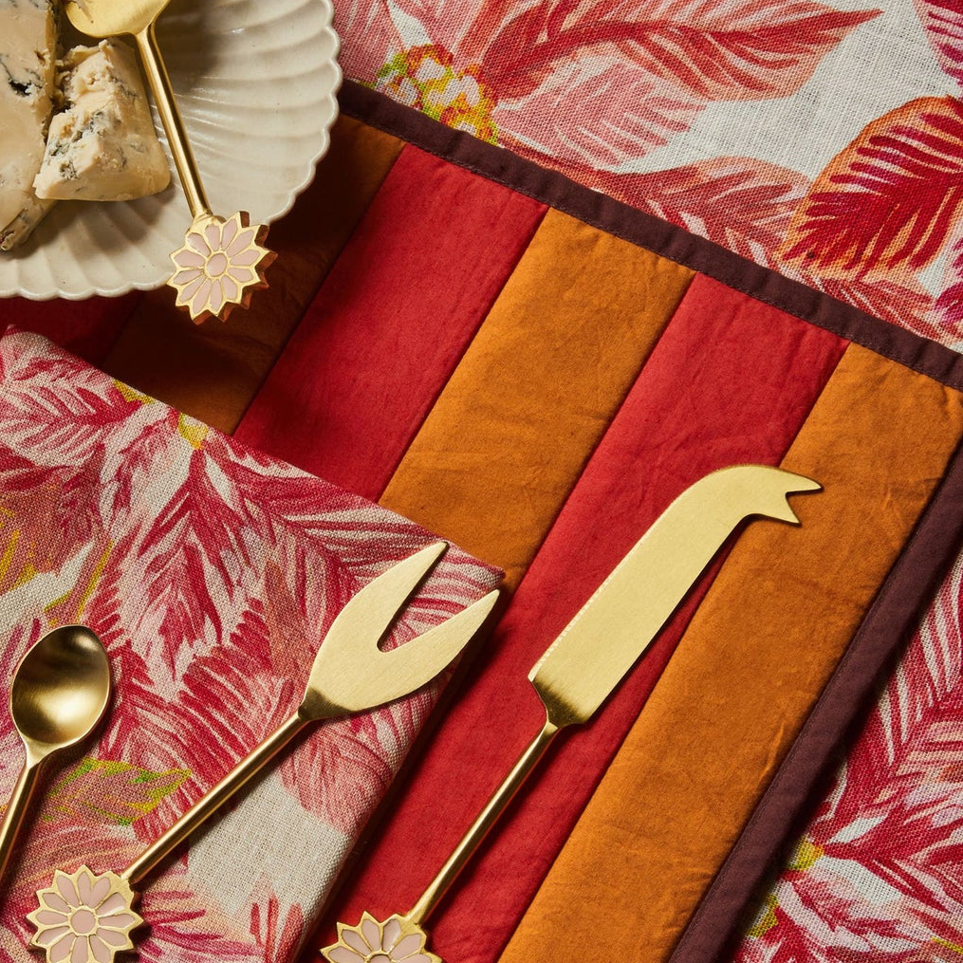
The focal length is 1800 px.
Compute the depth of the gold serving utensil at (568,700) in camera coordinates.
51.7 cm
